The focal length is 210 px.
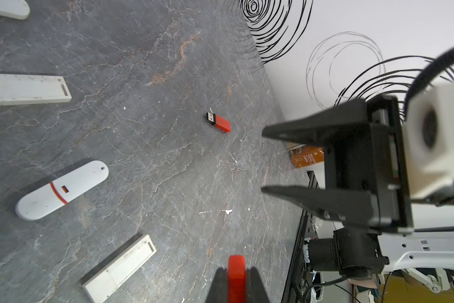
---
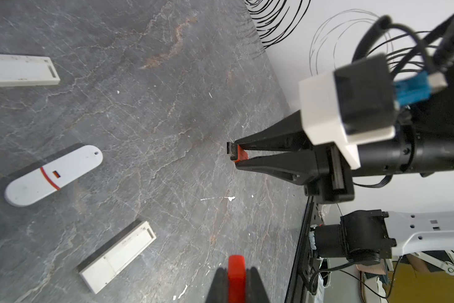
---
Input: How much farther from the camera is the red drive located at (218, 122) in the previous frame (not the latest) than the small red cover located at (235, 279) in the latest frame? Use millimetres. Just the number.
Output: 239
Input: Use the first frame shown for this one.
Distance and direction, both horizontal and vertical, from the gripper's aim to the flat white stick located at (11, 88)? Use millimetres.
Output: left 152, up 64
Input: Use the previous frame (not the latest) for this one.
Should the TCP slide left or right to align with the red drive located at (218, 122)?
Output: left
